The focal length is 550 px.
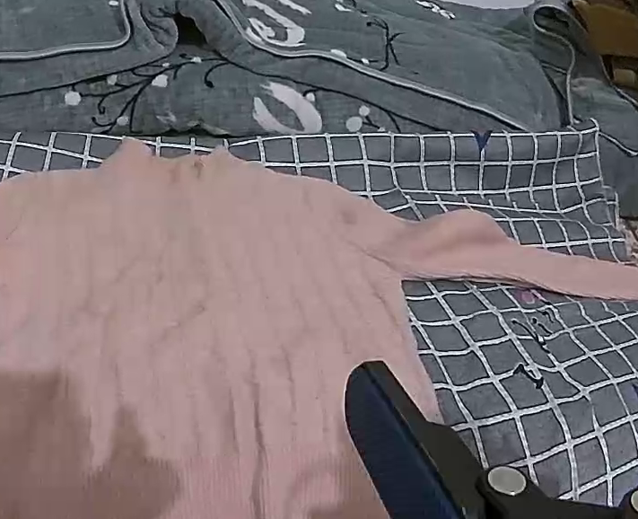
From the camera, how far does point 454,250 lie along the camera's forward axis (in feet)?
1.863

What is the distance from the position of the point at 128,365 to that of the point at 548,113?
0.705m

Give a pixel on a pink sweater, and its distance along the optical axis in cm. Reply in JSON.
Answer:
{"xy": [192, 314], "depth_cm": 41.3}

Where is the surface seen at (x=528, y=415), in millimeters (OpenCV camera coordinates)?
(173, 121, 409)

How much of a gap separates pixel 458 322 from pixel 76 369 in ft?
1.066

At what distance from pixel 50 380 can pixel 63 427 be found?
0.118ft

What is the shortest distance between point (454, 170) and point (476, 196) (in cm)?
4.4

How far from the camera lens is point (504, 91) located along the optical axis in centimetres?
76.1

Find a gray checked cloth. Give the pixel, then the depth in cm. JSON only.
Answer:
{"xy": [524, 368], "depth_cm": 44.4}

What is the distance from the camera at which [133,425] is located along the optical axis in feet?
1.060

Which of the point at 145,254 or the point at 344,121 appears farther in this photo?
the point at 344,121

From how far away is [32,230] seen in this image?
17.62 inches

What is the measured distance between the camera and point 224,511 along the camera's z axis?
0.305m

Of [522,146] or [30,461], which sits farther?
[522,146]

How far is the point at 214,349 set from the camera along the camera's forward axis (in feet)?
1.268

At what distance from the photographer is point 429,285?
539 millimetres

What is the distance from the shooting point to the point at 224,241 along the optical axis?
0.508 m

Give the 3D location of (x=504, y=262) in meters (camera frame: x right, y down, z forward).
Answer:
(0.205, 0.006, 0.582)
